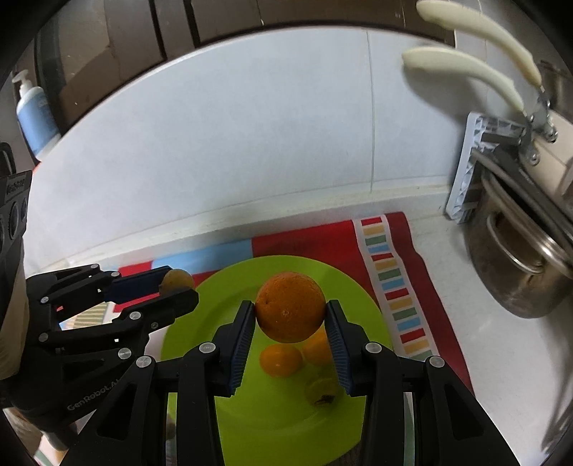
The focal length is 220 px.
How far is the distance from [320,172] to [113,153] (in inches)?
9.92

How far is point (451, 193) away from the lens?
0.235m

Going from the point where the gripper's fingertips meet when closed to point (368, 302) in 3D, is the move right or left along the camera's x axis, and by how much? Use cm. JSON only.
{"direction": "right", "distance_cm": 7.2}

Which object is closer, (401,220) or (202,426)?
(202,426)

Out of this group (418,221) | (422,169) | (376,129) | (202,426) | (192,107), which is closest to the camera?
(202,426)

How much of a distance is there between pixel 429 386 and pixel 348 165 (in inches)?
9.17

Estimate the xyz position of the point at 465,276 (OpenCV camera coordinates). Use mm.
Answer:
(214, 37, 205)

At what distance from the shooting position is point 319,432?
0.126 meters

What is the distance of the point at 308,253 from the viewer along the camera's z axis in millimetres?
259

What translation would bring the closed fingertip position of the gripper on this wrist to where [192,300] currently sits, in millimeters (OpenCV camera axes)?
(-66, -1, 5)

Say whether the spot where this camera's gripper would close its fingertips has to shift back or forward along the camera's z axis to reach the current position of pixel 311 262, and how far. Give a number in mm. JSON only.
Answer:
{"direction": "forward", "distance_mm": 106}

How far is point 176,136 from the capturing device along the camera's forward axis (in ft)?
0.616

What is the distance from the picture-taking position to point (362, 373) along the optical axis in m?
0.067

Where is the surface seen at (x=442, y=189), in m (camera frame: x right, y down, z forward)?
(0.217, -0.081, 0.252)

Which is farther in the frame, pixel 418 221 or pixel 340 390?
pixel 418 221

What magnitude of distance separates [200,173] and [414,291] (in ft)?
0.885

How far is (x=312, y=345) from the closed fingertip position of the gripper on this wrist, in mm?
59

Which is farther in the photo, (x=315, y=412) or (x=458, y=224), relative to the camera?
(x=458, y=224)

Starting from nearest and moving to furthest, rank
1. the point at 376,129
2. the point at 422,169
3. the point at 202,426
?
the point at 202,426, the point at 376,129, the point at 422,169

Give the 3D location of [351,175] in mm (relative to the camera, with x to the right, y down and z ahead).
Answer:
(73, -84, 246)

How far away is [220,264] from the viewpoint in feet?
0.884

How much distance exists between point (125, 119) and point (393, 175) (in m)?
0.326

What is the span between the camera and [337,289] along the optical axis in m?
0.211

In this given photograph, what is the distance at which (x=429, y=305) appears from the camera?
194 millimetres

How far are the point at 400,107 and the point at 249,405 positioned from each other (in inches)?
13.06

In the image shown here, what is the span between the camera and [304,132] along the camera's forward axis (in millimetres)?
205

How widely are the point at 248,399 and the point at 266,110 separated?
270 millimetres
